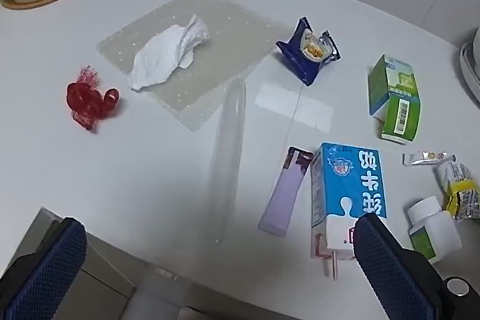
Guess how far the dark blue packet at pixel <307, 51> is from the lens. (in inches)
15.6 inches
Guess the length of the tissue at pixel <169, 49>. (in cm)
11.4 centimetres
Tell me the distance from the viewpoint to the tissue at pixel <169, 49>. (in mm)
388 millimetres
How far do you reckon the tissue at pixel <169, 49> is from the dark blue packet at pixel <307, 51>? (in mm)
170 millimetres
